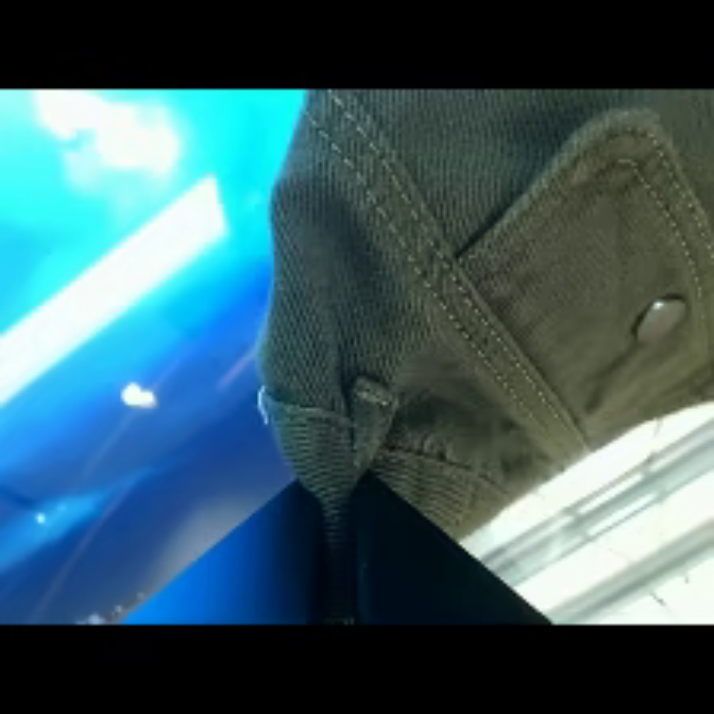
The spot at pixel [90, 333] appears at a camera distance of 25.4 centimeters.
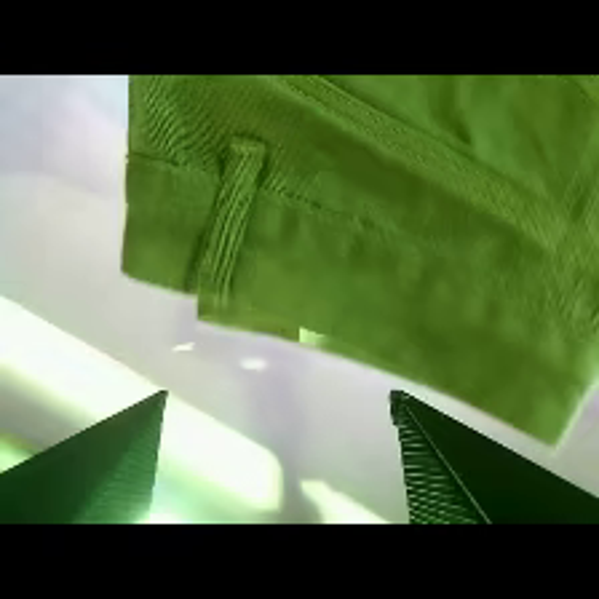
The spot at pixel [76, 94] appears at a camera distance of 25.4 centimeters.
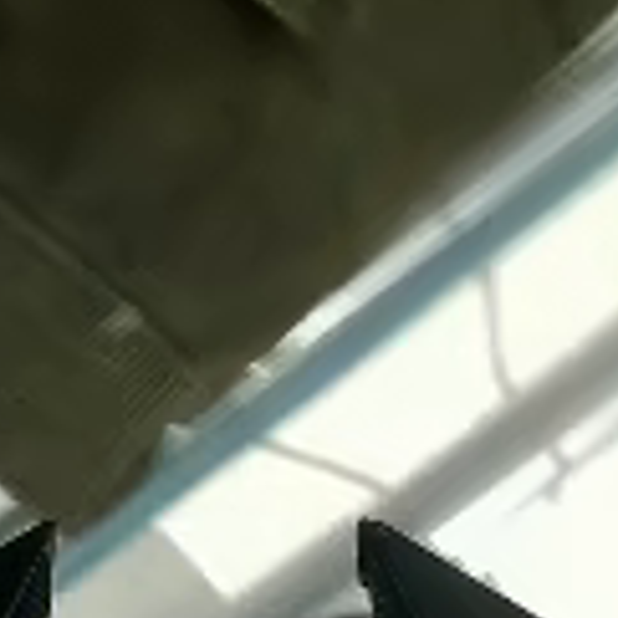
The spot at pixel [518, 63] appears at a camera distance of 25.8 centimeters.
